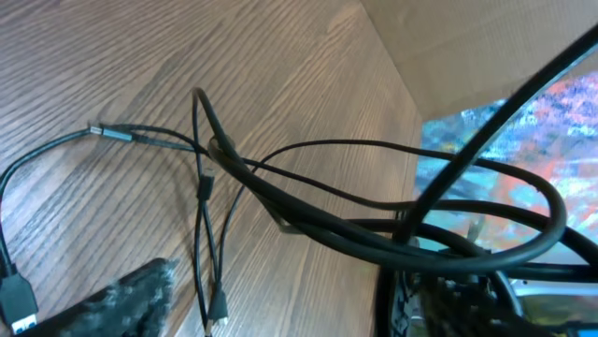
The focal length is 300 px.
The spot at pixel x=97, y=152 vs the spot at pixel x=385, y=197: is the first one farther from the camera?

No.

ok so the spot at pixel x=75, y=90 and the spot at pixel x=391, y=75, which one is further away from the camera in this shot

The spot at pixel x=391, y=75.

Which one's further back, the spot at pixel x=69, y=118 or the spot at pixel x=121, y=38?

The spot at pixel x=121, y=38.

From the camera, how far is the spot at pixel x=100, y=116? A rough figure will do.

256mm.

